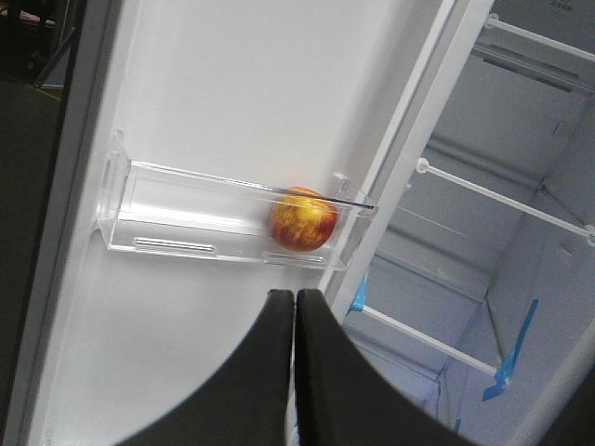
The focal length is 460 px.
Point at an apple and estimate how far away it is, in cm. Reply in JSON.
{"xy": [302, 220], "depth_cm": 49.1}
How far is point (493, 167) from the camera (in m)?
1.159
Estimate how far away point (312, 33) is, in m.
0.492
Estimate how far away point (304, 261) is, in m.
0.513
